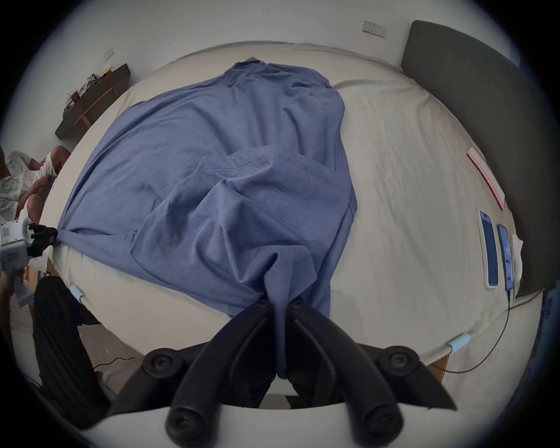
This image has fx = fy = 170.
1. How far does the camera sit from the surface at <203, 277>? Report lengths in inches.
5 in.
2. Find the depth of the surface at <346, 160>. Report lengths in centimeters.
19 cm.
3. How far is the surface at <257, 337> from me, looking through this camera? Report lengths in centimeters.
7 cm.
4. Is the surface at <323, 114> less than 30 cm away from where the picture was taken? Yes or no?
Yes.
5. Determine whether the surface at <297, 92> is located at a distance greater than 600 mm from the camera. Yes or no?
No.
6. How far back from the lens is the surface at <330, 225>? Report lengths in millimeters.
157 mm.
